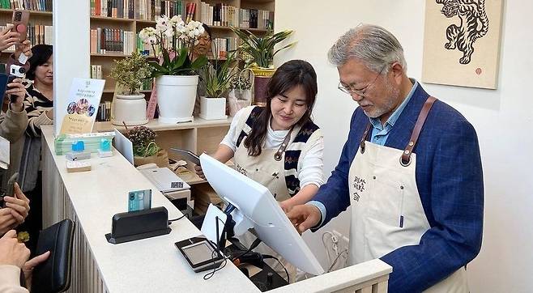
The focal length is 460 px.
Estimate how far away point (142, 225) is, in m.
1.194
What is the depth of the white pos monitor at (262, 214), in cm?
110.8
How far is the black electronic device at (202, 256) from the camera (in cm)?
108.2
